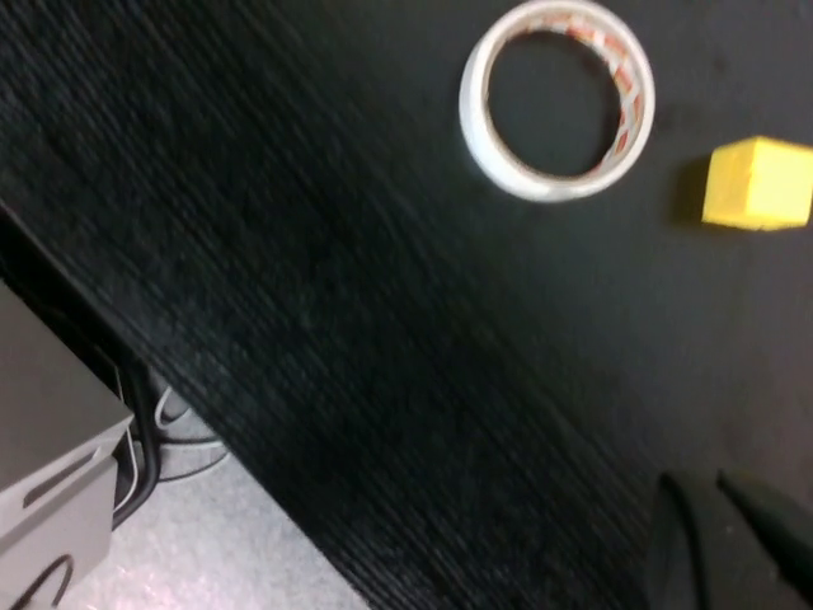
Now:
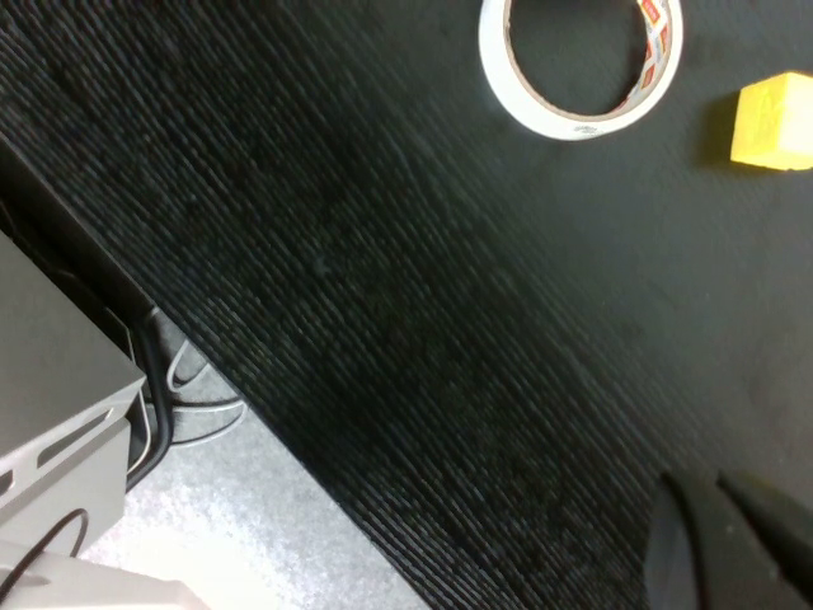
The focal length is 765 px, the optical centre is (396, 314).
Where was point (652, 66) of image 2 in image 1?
[625, 132]
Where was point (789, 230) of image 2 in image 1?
[759, 284]
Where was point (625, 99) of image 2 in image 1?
[600, 162]
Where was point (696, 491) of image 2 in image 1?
on the gripper
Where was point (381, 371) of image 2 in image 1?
[365, 423]
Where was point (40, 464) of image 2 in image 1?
[26, 504]
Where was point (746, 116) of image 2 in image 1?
[715, 176]
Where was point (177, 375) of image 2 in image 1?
[165, 412]
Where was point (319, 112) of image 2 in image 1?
[306, 174]
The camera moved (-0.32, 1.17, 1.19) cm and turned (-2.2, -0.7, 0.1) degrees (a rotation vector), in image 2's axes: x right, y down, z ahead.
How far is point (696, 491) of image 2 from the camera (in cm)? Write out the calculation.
In image 1: it moves with the camera, so can't triangulate
Estimated depth ≈ 10.4 cm
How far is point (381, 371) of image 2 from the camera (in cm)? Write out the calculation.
In image 1: (365, 423)
Lens distortion: small
Without the rotation = (365, 423) rotated by (2.2, 0.7, -0.1) degrees = (375, 393)
Parallax in y = 393 − 371 = 22 px
Pixels from centre = 393 − 314 = 79 px
Depth = (focal length × move down − pixels from centre × move ahead) / parallax = (765 × 1.17 − 79 × 1.19) / 22 = (895.05 − 94.01) / 22 = 801.04 / 22 = 36.4 cm
